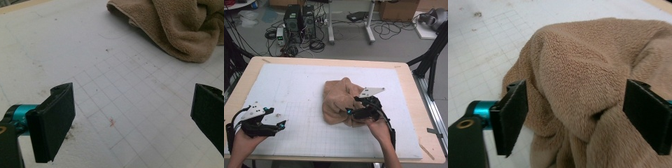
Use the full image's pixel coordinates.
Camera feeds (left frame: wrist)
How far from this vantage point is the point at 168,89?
0.221 meters

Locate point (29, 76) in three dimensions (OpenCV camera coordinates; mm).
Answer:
(-125, -11, 235)

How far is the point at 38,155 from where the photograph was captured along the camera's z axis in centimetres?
6.8

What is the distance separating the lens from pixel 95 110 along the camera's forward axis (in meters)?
0.200

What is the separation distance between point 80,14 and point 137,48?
0.557 feet

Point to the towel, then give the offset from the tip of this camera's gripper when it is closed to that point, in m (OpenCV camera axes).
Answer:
[186, 31], offset (0.112, -0.097, 0.138)

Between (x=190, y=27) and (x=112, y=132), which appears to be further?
(x=190, y=27)

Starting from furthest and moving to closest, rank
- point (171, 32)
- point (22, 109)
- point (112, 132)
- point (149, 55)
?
point (149, 55) → point (171, 32) → point (112, 132) → point (22, 109)

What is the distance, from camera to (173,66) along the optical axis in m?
0.250

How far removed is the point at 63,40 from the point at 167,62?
195mm

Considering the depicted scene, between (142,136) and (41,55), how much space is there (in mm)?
212

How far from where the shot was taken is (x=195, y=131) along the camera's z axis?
181mm

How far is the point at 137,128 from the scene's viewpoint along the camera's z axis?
184mm

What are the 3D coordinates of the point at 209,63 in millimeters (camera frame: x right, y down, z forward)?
(169, -36, 255)

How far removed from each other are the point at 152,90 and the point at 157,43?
98 mm

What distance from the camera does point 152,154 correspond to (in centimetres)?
16.6

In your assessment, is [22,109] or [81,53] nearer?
[22,109]

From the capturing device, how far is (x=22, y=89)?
220 mm
